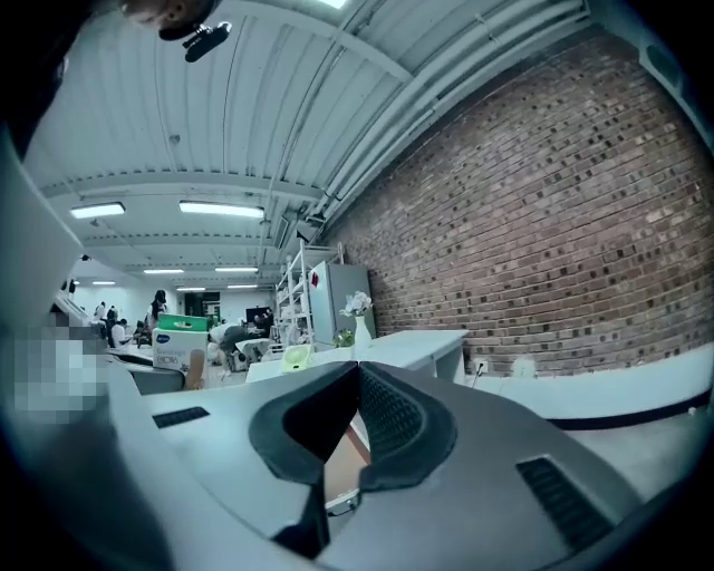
Query: From the camera, how far is point (x=403, y=336) (centimetres)?
Result: ~120 centimetres.
Query: Does point (x=272, y=193) appear closer to the camera than point (x=412, y=131) in this picture? Yes or no?
Result: No.
Query: Quick one: depth of point (x=327, y=315) (centimetres)?
Result: ~163 centimetres.
Query: Give me the direct distance from point (x=358, y=134) to point (x=334, y=326). (in centimetres)
Result: ~217 centimetres.
Query: what depth is point (x=334, y=326) at
(in centimetres)
Result: ~158 centimetres.
Query: Is point (x=358, y=134) nearer to the camera than point (x=484, y=210), or the other way round?
Result: Point (x=484, y=210).
